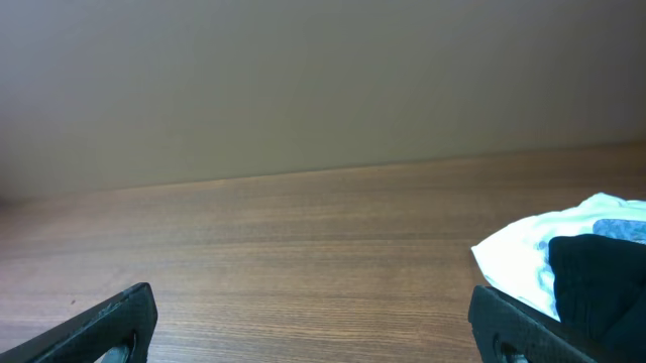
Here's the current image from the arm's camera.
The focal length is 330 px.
<question>please estimate depth for the black fabric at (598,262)</question>
<answer>About 28.2 centimeters</answer>
<question>Which way, and how far, should the hand shift sideways to be centered on the black fabric?</question>
<answer>24.1 centimeters to the right</answer>
